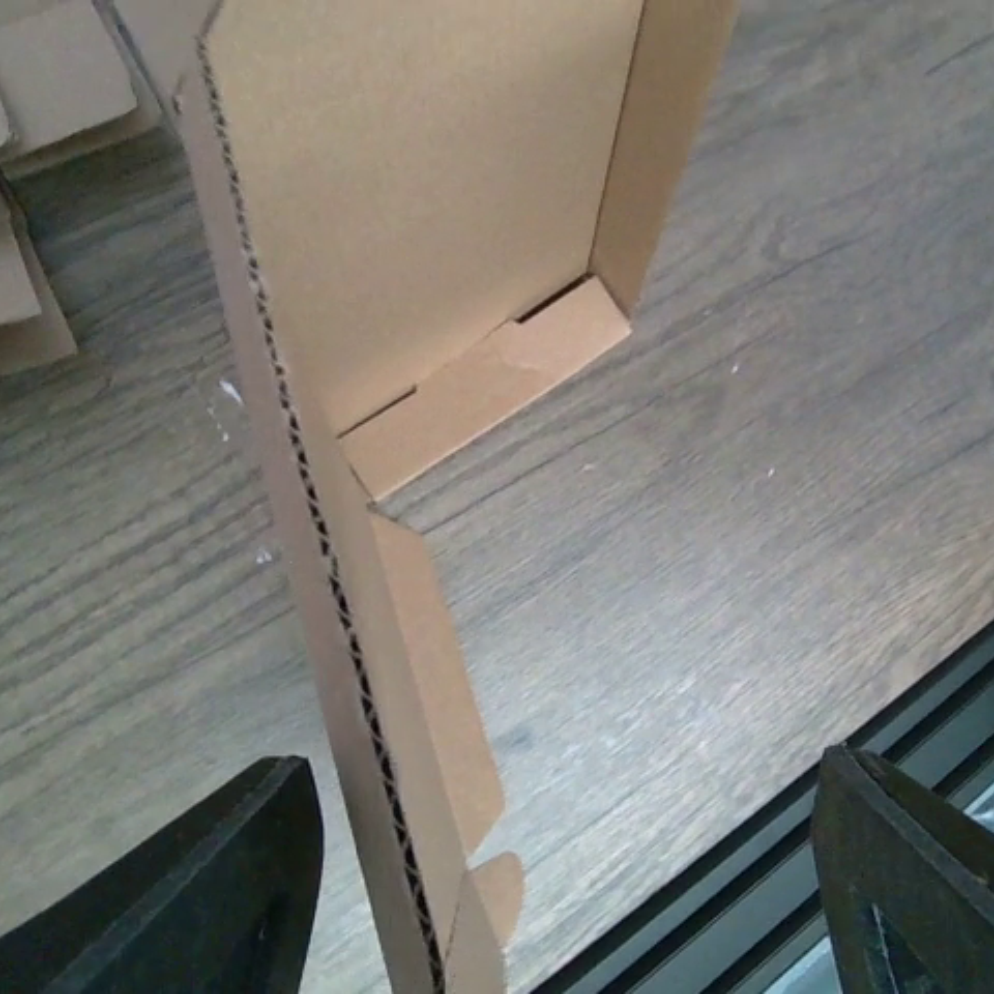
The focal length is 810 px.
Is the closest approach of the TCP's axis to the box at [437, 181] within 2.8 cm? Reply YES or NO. NO
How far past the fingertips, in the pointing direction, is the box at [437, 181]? 6.3 in
